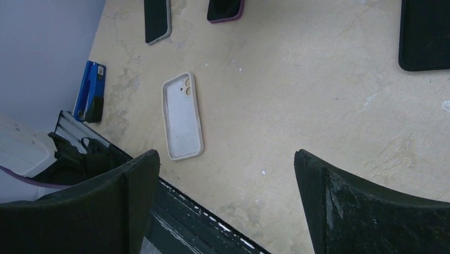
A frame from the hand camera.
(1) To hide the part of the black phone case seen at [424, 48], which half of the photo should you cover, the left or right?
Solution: Right
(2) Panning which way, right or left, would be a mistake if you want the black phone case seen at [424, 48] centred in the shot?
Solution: Left
